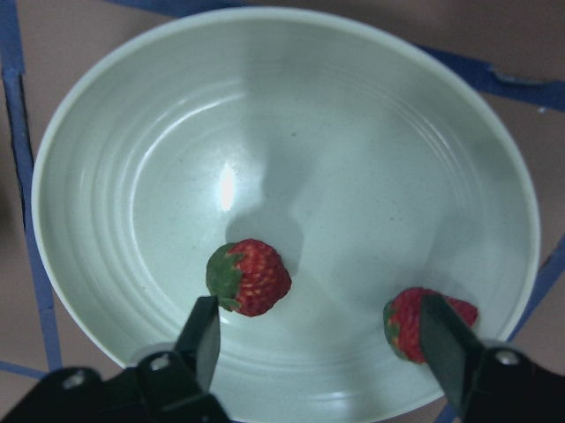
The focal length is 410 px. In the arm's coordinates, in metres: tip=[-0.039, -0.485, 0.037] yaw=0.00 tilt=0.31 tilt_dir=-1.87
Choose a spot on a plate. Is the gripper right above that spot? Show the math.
Plate: at (301, 131)
Spot straight below the gripper: (322, 267)
Gap right in the picture ≈ -0.008 m
Gap up in the picture ≈ 0.063 m
Picture right, in the arm's axes = (cos(yaw), sin(yaw)) = (cos(0.00), sin(0.00)) = (1.000, 0.000)
Picture up, in the arm's axes = (-sin(yaw), cos(yaw)) = (0.000, 1.000)
Move = gap right × picture right + gap up × picture up = -0.008 × (1.000, 0.000) + 0.063 × (0.000, 1.000) = (-0.008, 0.063) m
Target = tip + move = (-0.039, -0.485) + (-0.008, 0.063) = (-0.047, -0.422) m
Distance to move = √((-0.008)² + 0.063²) = 0.064 m
Lined up (within 0.02 m)? 0.064 ≥ 0.02, so no
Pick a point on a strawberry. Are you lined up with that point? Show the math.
Strawberry: at (248, 277)
Spot straight below the gripper: (322, 267)
Gap right in the picture ≈ -0.027 m
Gap up in the picture ≈ 0.012 m (as if seen from straight overhead; perspective puts the point's pixel below the landing spot)
Picture right, in the arm's axes = (cos(yaw), sin(yaw)) = (cos(0.00), sin(0.00)) = (1.000, 0.000)
Picture up, in the arm's axes = (-sin(yaw), cos(yaw)) = (0.000, 1.000)
Move = gap right × picture right + gap up × picture up = -0.027 × (1.000, 0.000) + 0.012 × (0.000, 1.000) = (-0.027, 0.012) m
Target = tip + move = (-0.039, -0.485) + (-0.027, 0.012) = (-0.066, -0.473) m
Distance to move = √((-0.027)² + 0.012²) = 0.030 m
Lined up (within 0.02 m)? 0.030 ≥ 0.02, so no
